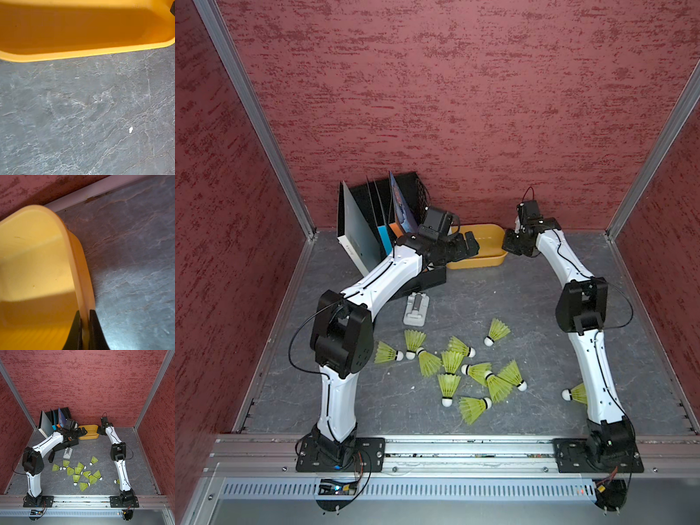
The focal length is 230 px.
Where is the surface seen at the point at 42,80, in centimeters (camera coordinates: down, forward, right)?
(-0.9, 27.2, -4.6)

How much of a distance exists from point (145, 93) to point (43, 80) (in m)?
0.14

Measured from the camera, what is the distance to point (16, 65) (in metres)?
0.26

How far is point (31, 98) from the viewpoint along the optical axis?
0.878 ft

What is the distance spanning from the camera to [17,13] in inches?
10.36

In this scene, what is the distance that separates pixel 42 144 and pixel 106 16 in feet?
0.53

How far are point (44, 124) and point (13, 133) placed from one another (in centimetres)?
3.0

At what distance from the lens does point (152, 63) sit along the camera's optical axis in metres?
0.33

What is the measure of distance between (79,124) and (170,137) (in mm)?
143

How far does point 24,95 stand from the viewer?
0.869 ft

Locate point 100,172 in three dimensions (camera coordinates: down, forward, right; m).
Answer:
(0.093, 0.294, 0.019)

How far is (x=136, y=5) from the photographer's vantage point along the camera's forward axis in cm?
31.6

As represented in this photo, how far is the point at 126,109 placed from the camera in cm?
30.9

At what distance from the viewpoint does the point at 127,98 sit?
0.31 metres

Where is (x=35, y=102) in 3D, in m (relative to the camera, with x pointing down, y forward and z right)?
(0.013, 0.269, -0.052)

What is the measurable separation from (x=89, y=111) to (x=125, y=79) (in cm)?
6.3

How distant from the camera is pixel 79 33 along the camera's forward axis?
11.30 inches
